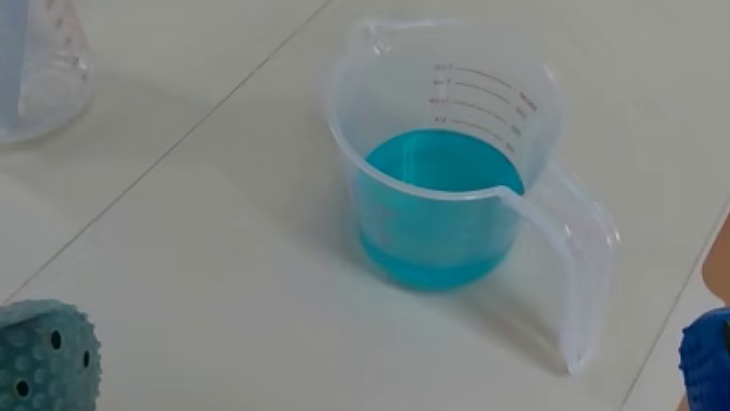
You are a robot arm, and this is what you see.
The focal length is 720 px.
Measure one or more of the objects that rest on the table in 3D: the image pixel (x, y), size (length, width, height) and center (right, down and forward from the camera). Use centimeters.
clear plastic measuring cup: [444, 133], [14.0, 9.0, 8.3], [5.2, -0.8, 32.0] cm

